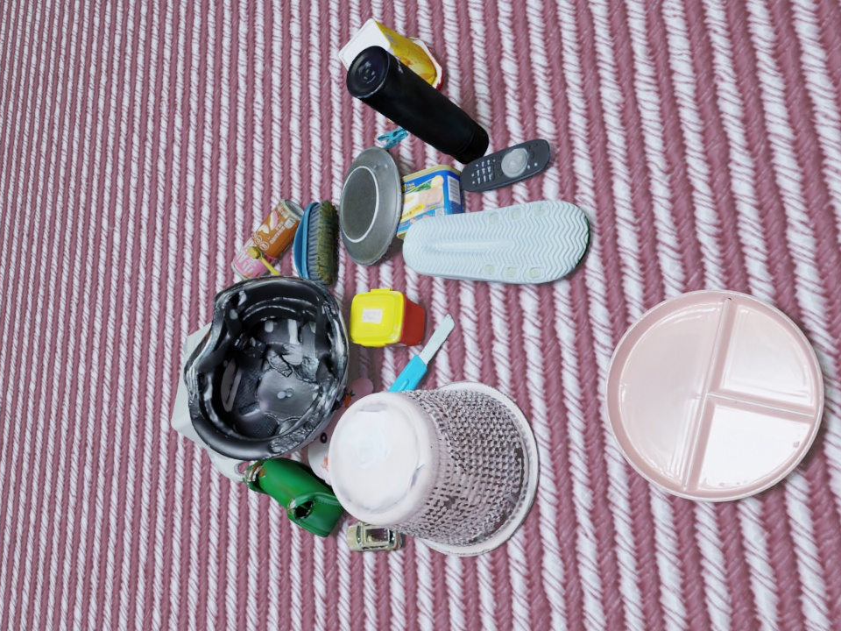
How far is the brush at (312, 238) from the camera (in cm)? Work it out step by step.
Opposite edges: (325, 200), (325, 285)
Real span parallel to the image plane ≈ 13.5 cm
Span in pixels = 285 - 200 = 85 px
Focal length ≈ 800 px
Distance from the camera = focal length · real span / span in pixels = 800 · 13.5 / 85 = 127.1 cm
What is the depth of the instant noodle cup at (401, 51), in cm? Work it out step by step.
Opposite edges: (339, 50), (443, 73)
Real span parallel to the image plane ≈ 16.0 cm
Span in pixels = √((443 - 339)² + (73 - 50)²) = 107 px
Distance from the camera = focal length · real span / span in pixels = 800 · 16.0 / 107 = 119.6 cm
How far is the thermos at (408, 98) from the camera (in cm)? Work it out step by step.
Opposite edges: (352, 61), (485, 150)
Real span parallel to the image plane ≈ 21.4 cm
Span in pixels = √((485 - 352)² + (150 - 61)²) = 160 px
Distance from the camera = focal length · real span / span in pixels = 800 · 21.4 / 160 = 107.0 cm
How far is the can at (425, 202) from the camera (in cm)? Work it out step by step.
Opposite edges: (458, 170), (398, 237)
Real span parallel to the image plane ≈ 12.8 cm
Span in pixels = √((458 - 398)² + (237 - 170)²) = 90 px
Distance from the camera = focal length · real span / span in pixels = 800 · 12.8 / 90 = 113.8 cm
